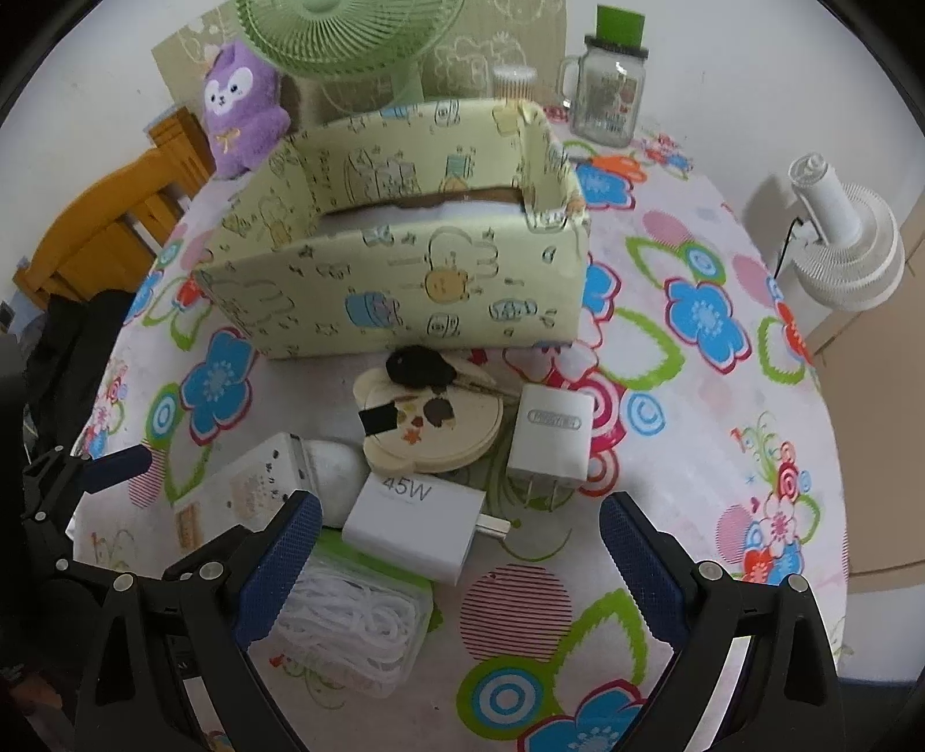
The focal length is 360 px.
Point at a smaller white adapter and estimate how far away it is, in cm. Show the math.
Pixel: (550, 448)
Edges: (512, 437), (589, 450)
Size in pixels = sqrt((589 - 512)^2 + (450 - 437)^2) = 78 px
Actual size ≈ 3.9 cm
Distance = focal length * actual size / size in pixels = 360 * 3.9 / 78 = 18.0 cm
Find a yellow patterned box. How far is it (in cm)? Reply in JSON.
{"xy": [313, 272], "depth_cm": 14.3}
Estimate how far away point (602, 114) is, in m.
0.283
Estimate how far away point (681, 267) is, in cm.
23.7
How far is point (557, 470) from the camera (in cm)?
16.1
